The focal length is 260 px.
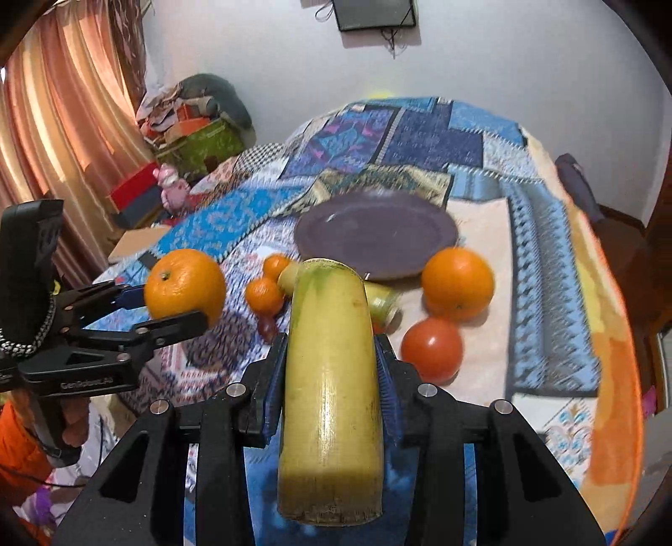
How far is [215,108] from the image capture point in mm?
1274

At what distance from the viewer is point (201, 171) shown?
1337 millimetres

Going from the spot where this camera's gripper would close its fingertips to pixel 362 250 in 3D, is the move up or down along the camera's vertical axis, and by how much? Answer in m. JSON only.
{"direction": "up", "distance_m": 0.068}

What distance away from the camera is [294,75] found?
46.00 inches

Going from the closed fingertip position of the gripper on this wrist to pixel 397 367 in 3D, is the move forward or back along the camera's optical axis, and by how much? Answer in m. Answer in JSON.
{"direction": "back", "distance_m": 0.040}

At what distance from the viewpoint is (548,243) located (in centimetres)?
21.2

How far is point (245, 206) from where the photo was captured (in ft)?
1.443

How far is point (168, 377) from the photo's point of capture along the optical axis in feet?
0.594

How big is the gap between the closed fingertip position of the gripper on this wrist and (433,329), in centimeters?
7.7

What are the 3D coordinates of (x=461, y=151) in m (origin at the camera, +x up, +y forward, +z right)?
(0.252, 0.422, 0.263)

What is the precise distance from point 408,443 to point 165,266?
17.9 centimetres

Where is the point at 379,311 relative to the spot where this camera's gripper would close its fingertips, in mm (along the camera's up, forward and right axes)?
(11, 71, 38)

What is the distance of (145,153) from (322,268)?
184.3cm

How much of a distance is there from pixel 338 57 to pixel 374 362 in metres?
1.543

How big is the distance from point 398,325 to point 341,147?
0.457 metres

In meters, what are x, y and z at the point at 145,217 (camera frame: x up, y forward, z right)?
(0.258, 0.875, -0.771)

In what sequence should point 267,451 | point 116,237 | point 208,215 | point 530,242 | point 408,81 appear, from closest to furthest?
point 267,451, point 530,242, point 208,215, point 116,237, point 408,81

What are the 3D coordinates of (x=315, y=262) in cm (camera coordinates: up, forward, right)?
(0.8, 12.4, -0.6)

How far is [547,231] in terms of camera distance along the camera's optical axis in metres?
0.219

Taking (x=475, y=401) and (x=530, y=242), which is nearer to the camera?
(x=475, y=401)

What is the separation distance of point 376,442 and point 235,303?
21.1cm

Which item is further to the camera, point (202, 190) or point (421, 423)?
point (202, 190)

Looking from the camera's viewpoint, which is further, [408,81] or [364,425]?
[408,81]

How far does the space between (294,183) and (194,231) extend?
0.704 feet

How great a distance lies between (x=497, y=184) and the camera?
0.355m

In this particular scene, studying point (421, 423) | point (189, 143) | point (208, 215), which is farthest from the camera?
point (189, 143)

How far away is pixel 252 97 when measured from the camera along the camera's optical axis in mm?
1330
